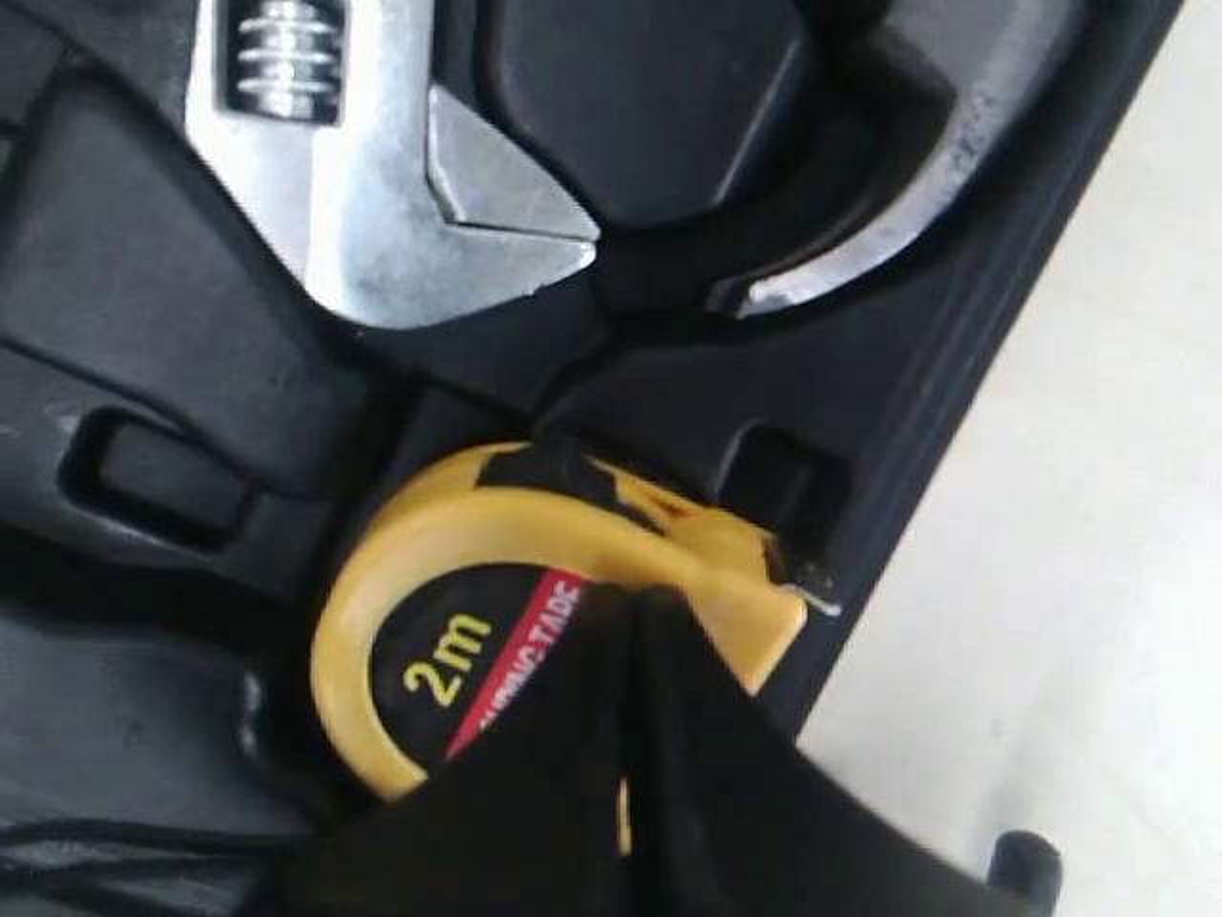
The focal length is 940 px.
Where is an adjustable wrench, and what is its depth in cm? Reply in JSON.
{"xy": [382, 172], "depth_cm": 10.7}
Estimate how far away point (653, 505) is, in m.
0.119
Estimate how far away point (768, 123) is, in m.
0.116
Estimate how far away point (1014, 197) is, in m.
0.118
